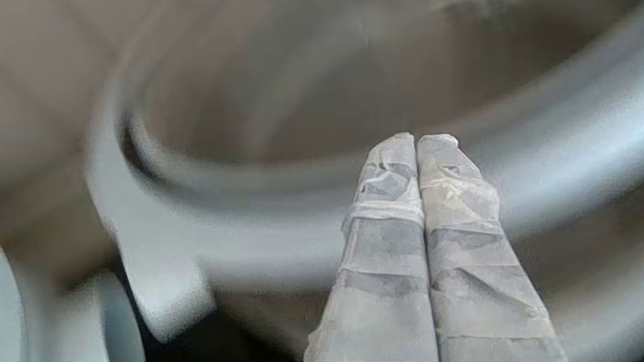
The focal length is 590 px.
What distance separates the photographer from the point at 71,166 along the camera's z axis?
552 millimetres

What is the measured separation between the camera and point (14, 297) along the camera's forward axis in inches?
13.11

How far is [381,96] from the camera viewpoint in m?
0.434

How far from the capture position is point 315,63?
44.0 centimetres

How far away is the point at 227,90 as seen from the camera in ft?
1.328

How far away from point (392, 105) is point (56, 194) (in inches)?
12.22

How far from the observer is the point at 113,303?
1.153 ft

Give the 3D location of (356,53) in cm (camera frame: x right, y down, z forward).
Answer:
(2.7, -9.5, 44.0)

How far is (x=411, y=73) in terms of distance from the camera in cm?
43.1

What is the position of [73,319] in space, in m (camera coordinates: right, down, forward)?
(-0.139, 0.078, 0.342)

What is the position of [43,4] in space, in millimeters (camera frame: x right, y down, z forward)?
(-208, -133, 461)

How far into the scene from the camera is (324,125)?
0.430 metres

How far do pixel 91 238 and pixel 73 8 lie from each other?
0.619 feet

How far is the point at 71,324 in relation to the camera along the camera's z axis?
1.115 ft
